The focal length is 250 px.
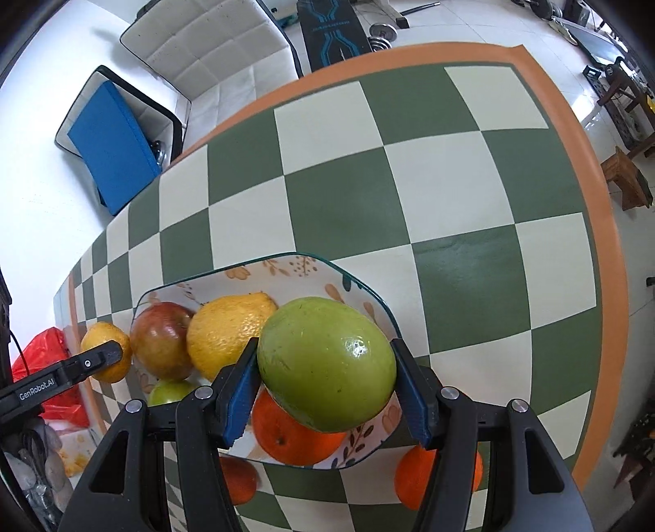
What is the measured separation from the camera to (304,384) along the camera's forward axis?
0.081 metres

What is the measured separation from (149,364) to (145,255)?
0.152m

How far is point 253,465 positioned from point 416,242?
10.09 inches

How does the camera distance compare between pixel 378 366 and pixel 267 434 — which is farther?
pixel 267 434

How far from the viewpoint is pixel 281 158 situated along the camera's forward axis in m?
0.188

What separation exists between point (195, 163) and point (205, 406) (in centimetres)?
24.4

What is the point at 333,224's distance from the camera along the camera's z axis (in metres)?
0.175

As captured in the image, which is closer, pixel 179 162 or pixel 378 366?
pixel 378 366

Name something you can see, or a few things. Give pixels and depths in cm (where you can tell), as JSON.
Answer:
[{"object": "green mango-like fruit", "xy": [327, 380], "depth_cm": 7.9}, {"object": "blue cushion", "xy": [110, 147]}, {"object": "yellow orange", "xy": [105, 335]}, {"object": "red bag", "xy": [40, 360]}]

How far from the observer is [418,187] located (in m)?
0.157

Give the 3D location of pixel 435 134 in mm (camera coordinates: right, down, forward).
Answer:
(82, -107, 152)

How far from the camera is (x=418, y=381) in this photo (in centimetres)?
7.9

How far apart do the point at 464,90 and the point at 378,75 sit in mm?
75

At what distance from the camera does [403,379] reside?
8.7 centimetres

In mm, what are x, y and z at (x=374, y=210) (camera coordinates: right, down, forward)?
(34, -47, 167)

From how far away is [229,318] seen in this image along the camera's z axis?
135 mm

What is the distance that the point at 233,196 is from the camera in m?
0.202

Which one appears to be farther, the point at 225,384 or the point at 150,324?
the point at 150,324
